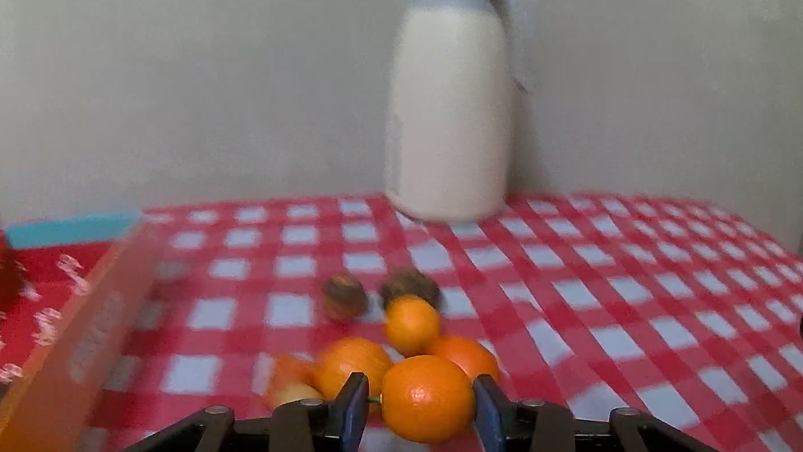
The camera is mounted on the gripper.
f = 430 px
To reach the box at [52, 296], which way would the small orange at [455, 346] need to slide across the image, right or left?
left

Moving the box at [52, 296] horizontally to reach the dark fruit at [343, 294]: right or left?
right

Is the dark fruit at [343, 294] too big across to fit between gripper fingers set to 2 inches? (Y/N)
N

